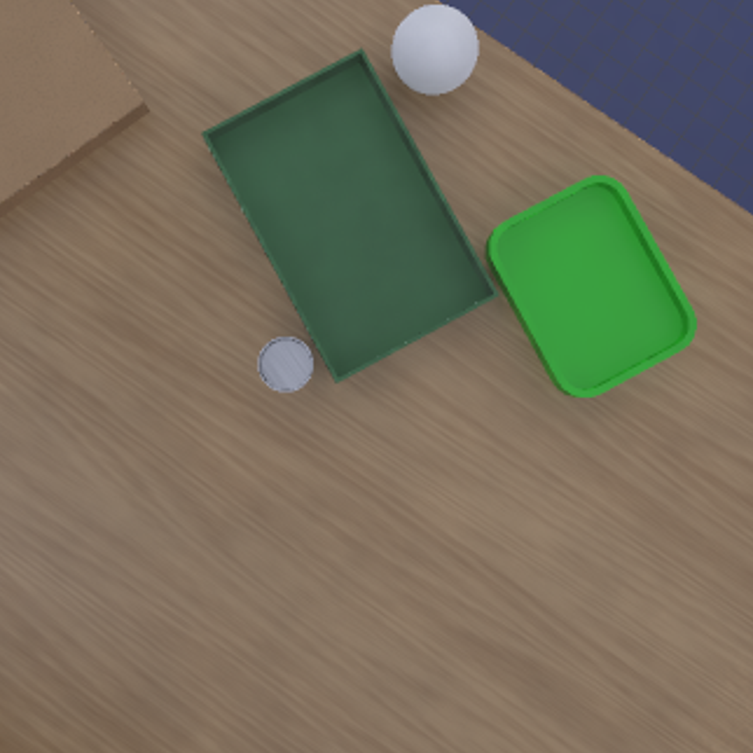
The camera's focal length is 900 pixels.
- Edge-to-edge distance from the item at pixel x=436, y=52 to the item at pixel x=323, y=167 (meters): 0.012 meters
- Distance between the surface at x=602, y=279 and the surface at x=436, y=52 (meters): 0.188 meters
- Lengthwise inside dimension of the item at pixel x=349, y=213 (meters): 0.184 meters
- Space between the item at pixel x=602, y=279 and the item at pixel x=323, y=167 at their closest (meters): 0.008 meters
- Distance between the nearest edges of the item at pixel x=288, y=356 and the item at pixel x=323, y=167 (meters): 0.005 meters
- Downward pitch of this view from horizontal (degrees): 86°
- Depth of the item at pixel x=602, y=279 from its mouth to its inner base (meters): 0.011 meters
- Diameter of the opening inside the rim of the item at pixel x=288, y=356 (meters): 0.035 meters
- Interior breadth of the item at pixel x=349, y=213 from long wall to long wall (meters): 0.117 meters
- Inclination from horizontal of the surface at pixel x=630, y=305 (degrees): 0°
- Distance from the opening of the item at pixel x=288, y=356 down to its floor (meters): 0.017 meters
